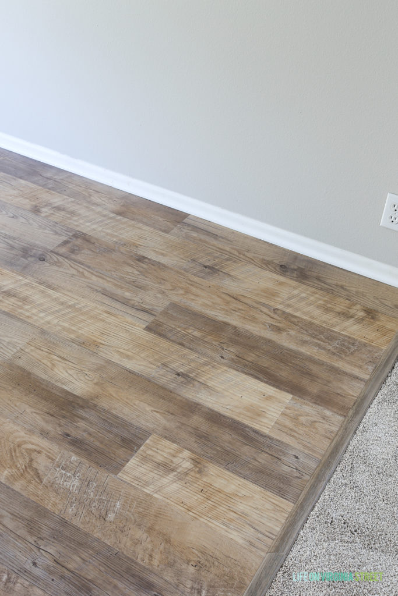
(1) If I'm looking through this camera, how far away is the light tan wood plank at (173, 417)? Reply in plain English.
Solution: 2.49 m, roughly.
(2) Is the beige wood plank at (225, 305) nearer than 6 m to the camera or not? Answer yes or no.
Solution: Yes
(3) Depth to the spot at pixel (217, 29), please. Reply in plain English.
Solution: Close to 2.81 m.
(4) Camera distance of the spot at pixel (328, 229)? Reply in plain English.
Solution: Its depth is about 2.96 m.
(5) How far apart, point to point, are the light tan wood plank at (173, 417) and the beige wood plank at (225, 305)? Reply in plain English.
Solution: I get 0.49 m.
(6) Depth estimate for the spot at pixel (83, 282), please. Reply in plain English.
Solution: I'd say 2.92 m.
